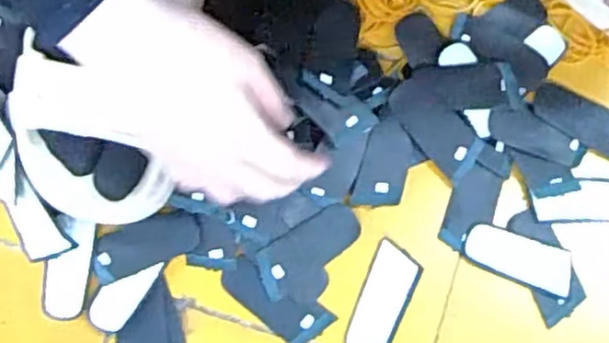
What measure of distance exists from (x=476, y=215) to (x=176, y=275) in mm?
201

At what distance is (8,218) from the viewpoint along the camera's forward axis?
1.483 ft

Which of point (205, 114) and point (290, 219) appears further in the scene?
point (290, 219)

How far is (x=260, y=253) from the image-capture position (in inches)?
17.51

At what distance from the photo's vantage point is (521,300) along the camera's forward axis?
0.445m

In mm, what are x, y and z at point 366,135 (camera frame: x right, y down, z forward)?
(41, -24, 458)

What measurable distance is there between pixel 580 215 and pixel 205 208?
24.9cm

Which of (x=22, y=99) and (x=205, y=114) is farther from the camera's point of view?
(x=22, y=99)

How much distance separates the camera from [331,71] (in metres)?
0.446

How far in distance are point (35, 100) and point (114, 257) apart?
0.355ft

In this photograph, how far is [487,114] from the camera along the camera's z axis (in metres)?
0.464

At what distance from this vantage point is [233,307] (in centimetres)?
44.5

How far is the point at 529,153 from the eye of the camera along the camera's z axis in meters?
0.463

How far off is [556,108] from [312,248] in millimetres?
192

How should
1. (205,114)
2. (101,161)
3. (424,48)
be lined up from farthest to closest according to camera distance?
(424,48) > (101,161) > (205,114)

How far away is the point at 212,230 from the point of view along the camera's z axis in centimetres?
44.8

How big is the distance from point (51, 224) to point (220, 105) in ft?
0.526

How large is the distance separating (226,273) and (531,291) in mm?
199

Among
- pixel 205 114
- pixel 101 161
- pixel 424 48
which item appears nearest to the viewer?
pixel 205 114

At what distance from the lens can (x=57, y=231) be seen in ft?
1.459

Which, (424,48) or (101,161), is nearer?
(101,161)

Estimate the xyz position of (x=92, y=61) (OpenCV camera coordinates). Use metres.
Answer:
(-0.106, -0.055, 0.350)

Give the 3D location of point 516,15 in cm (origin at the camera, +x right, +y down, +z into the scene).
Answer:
(14.9, -11.0, 48.3)
